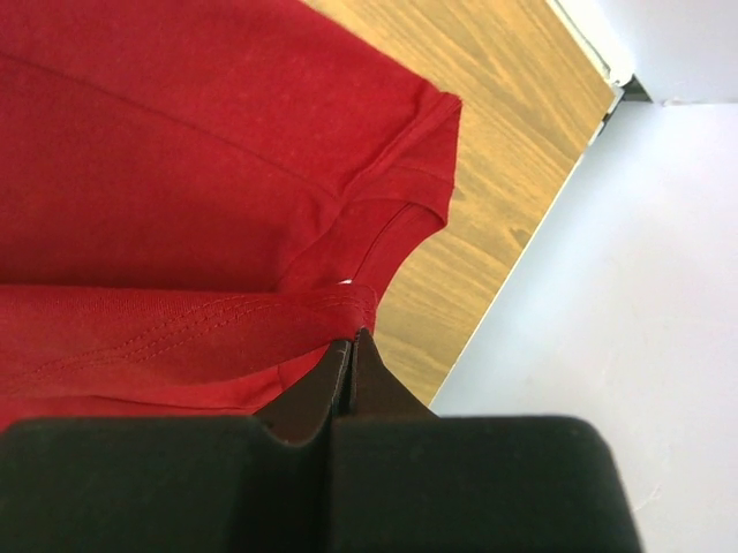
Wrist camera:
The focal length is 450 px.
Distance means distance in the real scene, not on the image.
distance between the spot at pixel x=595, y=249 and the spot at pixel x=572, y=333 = 6.7 centimeters
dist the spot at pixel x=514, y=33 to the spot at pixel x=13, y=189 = 27.9 centimeters
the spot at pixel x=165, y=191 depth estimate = 21.4 centimeters
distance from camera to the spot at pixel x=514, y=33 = 27.6 centimeters
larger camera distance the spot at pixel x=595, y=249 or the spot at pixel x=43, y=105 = the spot at pixel x=595, y=249
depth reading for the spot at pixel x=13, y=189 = 18.8 centimeters
